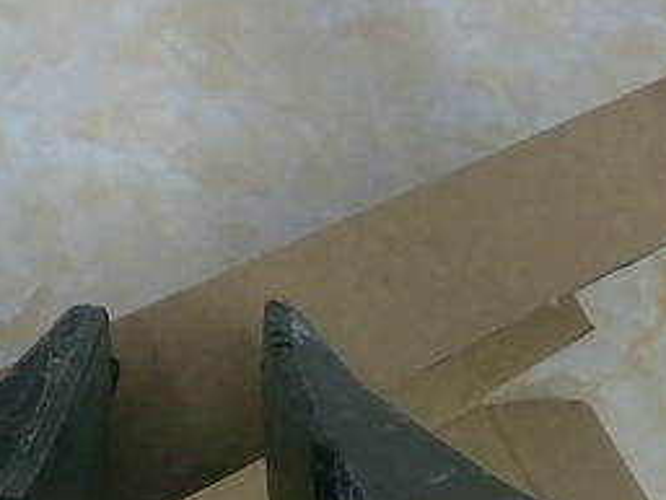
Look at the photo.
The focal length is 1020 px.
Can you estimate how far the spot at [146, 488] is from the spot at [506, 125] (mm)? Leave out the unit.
244
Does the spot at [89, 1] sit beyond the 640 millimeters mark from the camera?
no
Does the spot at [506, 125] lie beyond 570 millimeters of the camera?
no
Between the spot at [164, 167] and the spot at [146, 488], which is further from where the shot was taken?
spot at [164, 167]
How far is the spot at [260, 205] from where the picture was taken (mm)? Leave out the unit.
316
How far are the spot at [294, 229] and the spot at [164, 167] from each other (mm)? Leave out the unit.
45
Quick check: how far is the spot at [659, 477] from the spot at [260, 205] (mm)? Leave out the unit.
146
